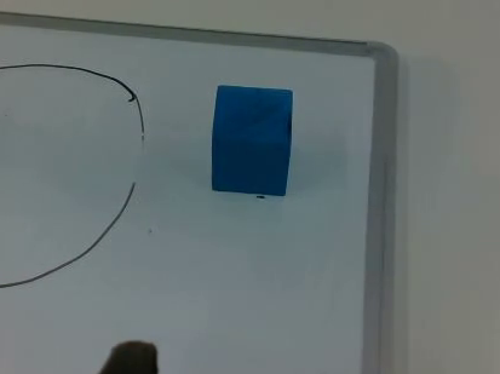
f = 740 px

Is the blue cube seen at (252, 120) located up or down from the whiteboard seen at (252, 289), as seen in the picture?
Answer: up
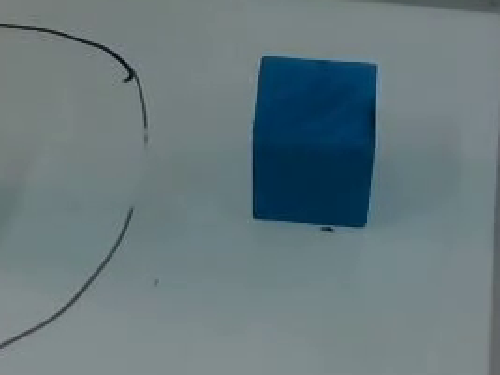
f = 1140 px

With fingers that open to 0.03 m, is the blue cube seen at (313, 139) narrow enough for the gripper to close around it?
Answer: no
